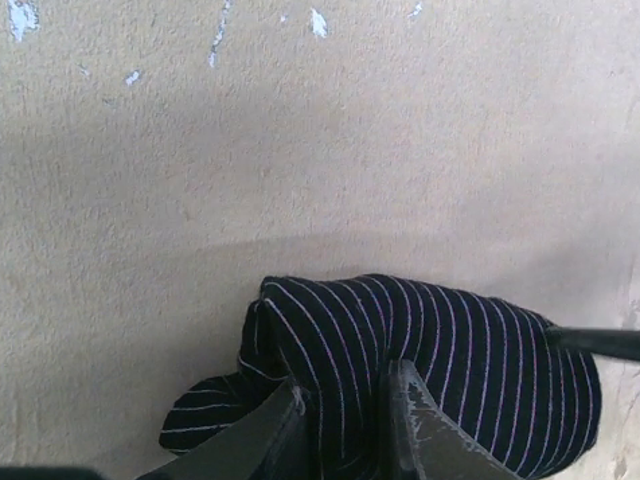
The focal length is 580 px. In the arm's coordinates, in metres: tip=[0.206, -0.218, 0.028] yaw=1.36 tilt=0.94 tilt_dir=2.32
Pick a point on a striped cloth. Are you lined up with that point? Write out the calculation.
Striped cloth: pixel (327, 331)
Spot straight below the gripper: (358, 374)
Gap right in the image ≈ -0.011 m
Gap up in the image ≈ 0.013 m
Image right, in the arm's axes = (cos(yaw), sin(yaw)) = (cos(1.36), sin(1.36)) = (0.209, 0.978)
Image up, in the arm's axes = (-sin(yaw), cos(yaw)) = (-0.978, 0.209)
Move = gap right · image right + gap up · image up = -0.011 · (0.209, 0.978) + 0.013 · (-0.978, 0.209) = (-0.015, -0.008) m
New position = tip + move = (0.206, -0.218) + (-0.015, -0.008) = (0.191, -0.226) m
Distance to move = √((-0.015)² + (-0.008)²) = 0.017 m
Lined up (within 0.02 m)? 0.017 < 0.02, so yes
